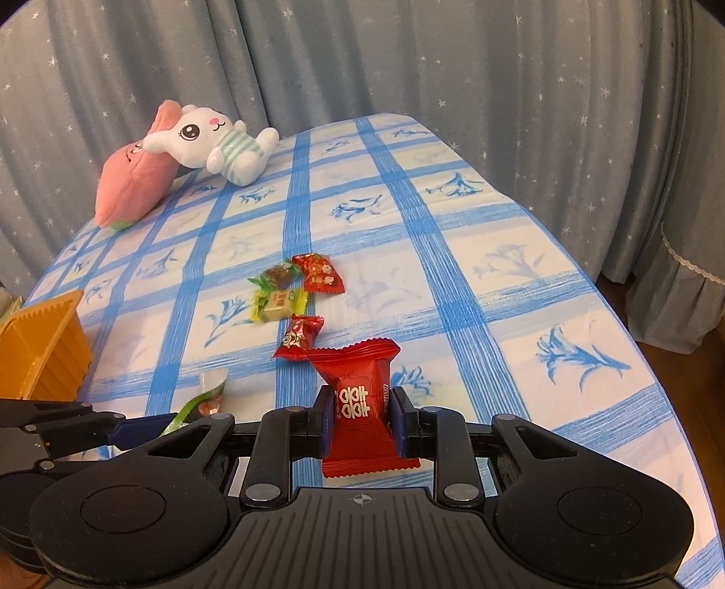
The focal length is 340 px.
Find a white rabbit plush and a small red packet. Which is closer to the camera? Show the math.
White rabbit plush: pixel (205, 137), depth: about 39.0 cm
Small red packet: pixel (321, 277), depth: about 26.2 cm
Depths: 26.2 < 39.0
Closer to the camera: small red packet
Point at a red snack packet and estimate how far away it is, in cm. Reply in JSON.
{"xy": [358, 371], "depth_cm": 13.7}
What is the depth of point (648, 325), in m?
0.89
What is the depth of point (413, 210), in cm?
32.1
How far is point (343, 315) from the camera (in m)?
0.25
